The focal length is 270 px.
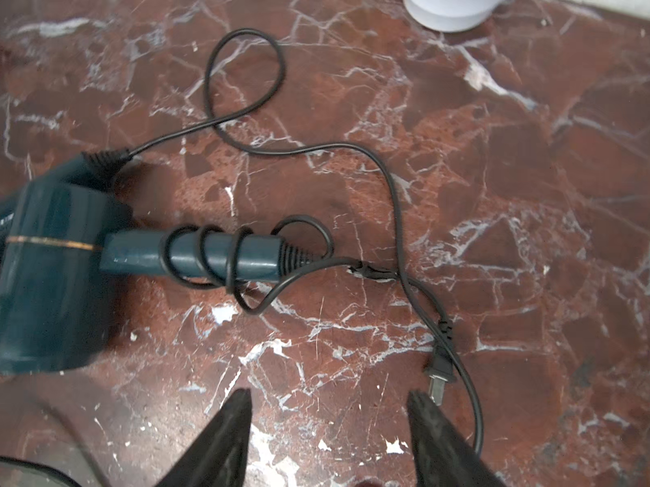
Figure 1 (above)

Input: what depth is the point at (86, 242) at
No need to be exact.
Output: Approx. 20 centimeters.
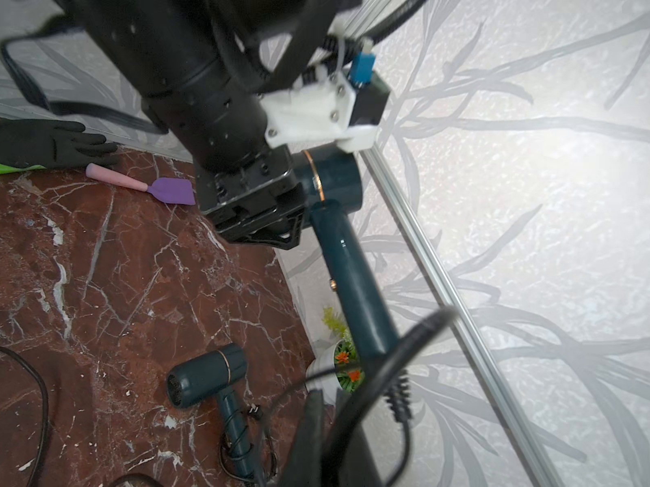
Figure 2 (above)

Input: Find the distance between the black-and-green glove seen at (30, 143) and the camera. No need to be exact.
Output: Approx. 46 centimeters.
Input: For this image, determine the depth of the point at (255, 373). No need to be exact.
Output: Approx. 59 centimeters.
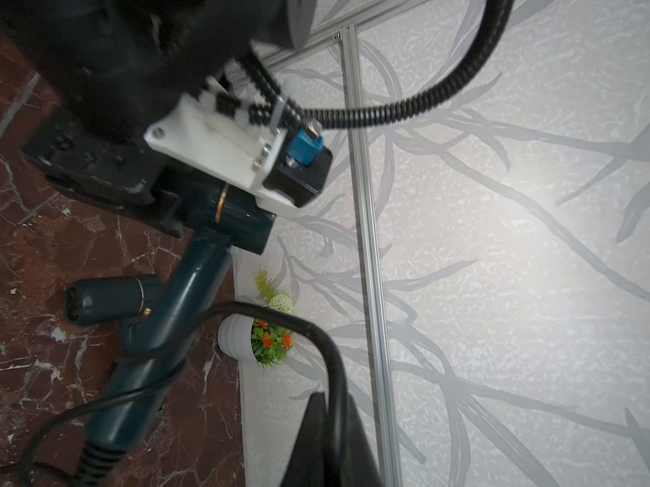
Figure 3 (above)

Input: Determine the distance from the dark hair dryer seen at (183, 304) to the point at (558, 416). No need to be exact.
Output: Approx. 64 centimeters.
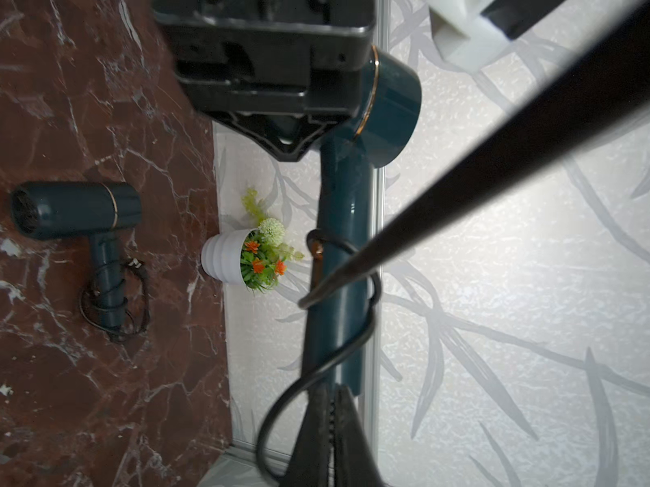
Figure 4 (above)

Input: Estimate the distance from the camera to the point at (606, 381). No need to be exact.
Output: Approx. 50 centimeters.
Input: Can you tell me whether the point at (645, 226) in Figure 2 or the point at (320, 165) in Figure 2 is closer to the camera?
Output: The point at (320, 165) in Figure 2.
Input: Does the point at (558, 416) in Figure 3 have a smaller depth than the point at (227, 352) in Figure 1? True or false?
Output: False.
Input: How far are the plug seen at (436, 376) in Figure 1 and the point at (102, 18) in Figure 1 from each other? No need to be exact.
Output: Approx. 47 centimeters.
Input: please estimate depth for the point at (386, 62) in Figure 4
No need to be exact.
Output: Approx. 16 centimeters.
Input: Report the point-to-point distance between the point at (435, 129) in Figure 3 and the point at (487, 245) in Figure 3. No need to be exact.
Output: Approx. 26 centimeters.
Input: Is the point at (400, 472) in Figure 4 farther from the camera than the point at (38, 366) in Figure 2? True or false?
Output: True.
